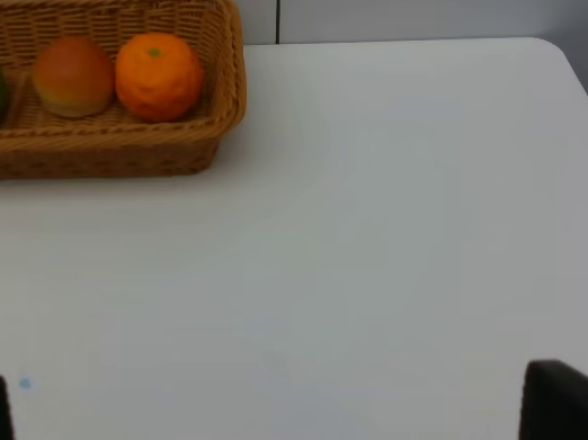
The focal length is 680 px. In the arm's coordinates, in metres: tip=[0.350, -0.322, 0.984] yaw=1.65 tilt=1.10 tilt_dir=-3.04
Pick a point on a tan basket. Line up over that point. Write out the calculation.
Tan basket: pixel (53, 149)
Going straight down, the gripper lands: below the picture
Gap right in the picture ≈ -0.150 m
Gap up in the picture ≈ 0.310 m
Picture right, in the arm's axes = (cos(yaw), sin(yaw)) = (cos(1.65), sin(1.65)) = (-0.079, 0.997)
Picture up, in the arm's axes = (-sin(yaw), cos(yaw)) = (-0.997, -0.079)
Move = gap right × picture right + gap up × picture up = -0.150 × (-0.079, 0.997) + 0.310 × (-0.997, -0.079) = (-0.297, -0.174) m
New position = tip + move = (0.350, -0.322) + (-0.297, -0.174) = (0.053, -0.496) m
Length of the move = √((-0.297)² + (-0.174)²) = 0.344 m
Lined up to begin with (within 0.02 m)? 0.344 ≥ 0.02, so no
